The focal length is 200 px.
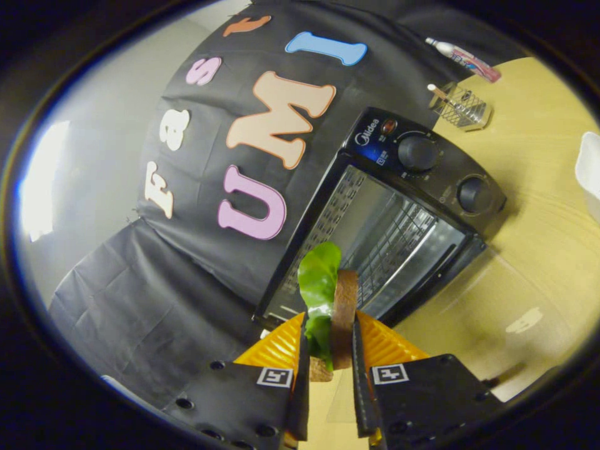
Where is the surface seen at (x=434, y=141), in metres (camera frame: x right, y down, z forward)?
(0.113, -0.087, 0.136)

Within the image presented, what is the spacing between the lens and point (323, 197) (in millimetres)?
202

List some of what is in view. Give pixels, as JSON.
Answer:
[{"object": "sandwich", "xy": [335, 313]}]

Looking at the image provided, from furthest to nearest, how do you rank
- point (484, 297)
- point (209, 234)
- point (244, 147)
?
point (209, 234)
point (244, 147)
point (484, 297)

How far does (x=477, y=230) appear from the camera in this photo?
0.16m

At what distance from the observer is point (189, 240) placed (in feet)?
3.30

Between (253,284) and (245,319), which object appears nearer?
(245,319)

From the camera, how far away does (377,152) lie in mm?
160

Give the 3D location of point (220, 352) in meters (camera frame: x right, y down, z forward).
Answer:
(-0.386, 0.633, 0.691)

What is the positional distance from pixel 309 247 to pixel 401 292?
0.481 feet

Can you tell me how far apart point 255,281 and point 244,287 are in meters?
0.08

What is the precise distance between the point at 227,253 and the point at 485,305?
3.337ft

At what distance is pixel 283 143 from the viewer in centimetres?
67.1

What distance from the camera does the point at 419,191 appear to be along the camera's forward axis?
16.4 centimetres

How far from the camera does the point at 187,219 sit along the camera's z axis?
980 millimetres

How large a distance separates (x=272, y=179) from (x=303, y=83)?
430 mm

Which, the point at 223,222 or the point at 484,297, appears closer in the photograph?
the point at 484,297

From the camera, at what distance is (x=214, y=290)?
0.92 metres
